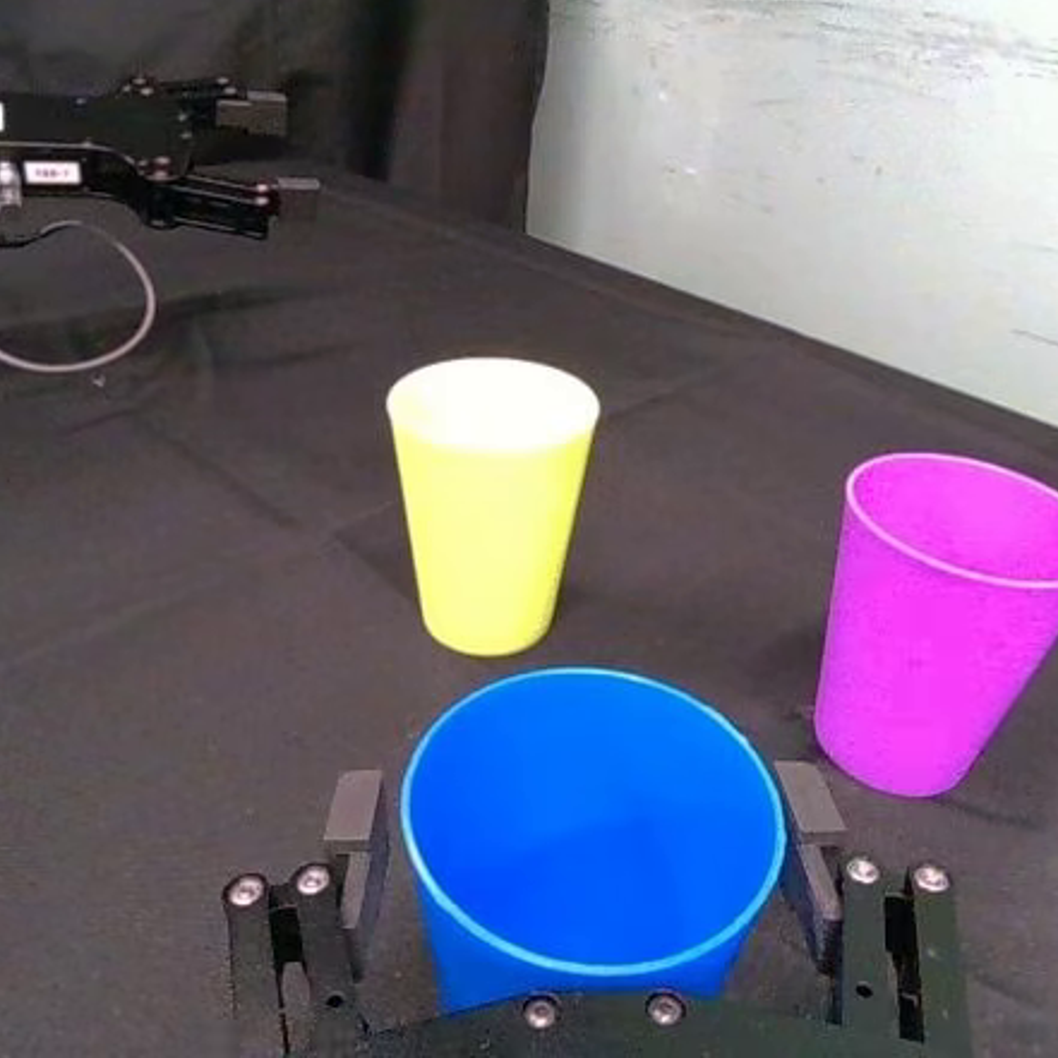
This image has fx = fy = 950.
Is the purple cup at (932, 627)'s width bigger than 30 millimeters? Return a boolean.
true

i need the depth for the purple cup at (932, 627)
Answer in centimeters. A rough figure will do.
Looks like 23 centimeters.

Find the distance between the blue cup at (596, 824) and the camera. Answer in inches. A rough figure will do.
Approximately 8 inches.

